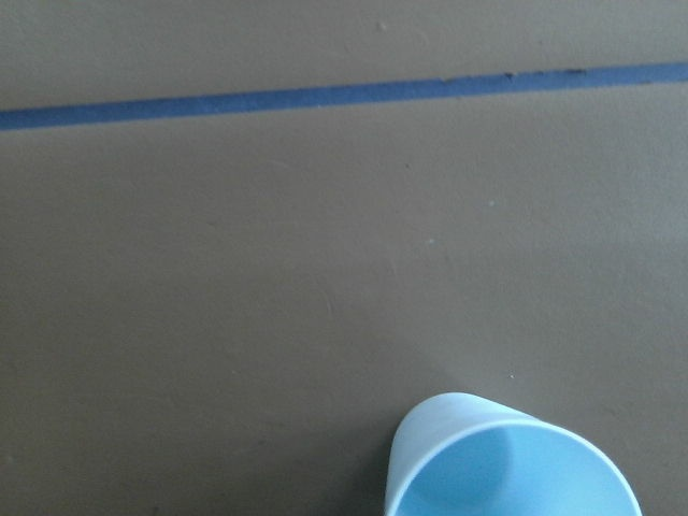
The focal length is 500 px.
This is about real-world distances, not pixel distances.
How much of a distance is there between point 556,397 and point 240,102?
0.663ft

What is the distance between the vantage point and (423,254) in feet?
0.77

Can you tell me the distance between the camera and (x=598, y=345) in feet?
0.76

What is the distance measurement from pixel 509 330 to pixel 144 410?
17.3 cm

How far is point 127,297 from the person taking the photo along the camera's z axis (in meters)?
0.23

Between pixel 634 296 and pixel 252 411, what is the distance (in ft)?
0.61

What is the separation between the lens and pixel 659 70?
0.24 meters

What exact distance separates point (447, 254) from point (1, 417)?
0.727ft

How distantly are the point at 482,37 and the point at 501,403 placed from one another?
173mm

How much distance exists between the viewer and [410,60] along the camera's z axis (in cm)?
23.9

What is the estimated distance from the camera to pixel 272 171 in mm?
237

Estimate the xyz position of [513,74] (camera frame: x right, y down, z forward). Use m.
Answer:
(0.081, -0.089, 0.239)

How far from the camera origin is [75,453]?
0.755ft

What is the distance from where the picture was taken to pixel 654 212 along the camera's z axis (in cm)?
23.5

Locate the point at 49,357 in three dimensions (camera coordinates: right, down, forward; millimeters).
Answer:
(-137, 45, 233)

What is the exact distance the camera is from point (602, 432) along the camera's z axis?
0.751 feet

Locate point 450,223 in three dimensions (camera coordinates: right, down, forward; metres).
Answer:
(0.050, -0.018, 0.235)

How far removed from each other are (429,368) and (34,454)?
187 mm
